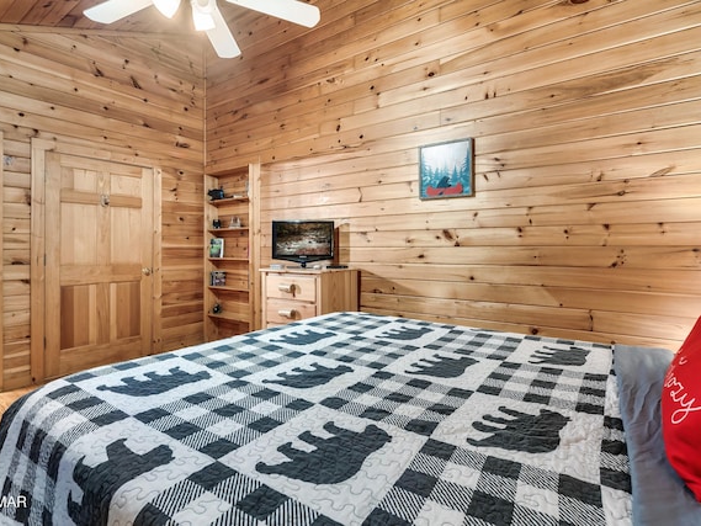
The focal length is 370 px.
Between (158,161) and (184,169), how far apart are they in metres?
0.29

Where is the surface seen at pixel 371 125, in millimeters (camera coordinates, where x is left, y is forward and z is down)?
(-181, 3116, -1161)

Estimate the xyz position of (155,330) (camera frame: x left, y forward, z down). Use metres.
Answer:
(2.04, 4.01, 0.71)

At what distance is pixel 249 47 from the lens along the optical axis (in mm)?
4002

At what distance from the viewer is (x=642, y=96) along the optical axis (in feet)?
6.68

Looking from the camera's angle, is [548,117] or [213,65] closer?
[548,117]

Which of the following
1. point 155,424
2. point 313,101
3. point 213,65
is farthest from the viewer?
point 213,65

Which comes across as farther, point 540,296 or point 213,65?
point 213,65

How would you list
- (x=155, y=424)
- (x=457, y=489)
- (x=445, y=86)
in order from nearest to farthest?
1. (x=457, y=489)
2. (x=155, y=424)
3. (x=445, y=86)

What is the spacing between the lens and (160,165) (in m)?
4.03

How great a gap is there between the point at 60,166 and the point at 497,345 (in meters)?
3.80

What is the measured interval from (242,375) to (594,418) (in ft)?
3.32

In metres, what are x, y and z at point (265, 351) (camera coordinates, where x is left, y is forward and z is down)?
(0.33, 1.49, 0.35)

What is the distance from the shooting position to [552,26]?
2310 mm

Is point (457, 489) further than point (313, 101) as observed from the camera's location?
No

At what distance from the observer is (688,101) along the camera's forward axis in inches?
75.7

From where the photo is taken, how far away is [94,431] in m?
0.86

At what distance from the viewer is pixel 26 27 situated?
3135mm

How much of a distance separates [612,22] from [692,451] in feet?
8.21

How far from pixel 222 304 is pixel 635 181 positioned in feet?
13.4

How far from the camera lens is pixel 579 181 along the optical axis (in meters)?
2.24

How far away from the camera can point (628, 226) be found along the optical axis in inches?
82.7

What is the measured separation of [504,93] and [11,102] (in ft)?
12.4
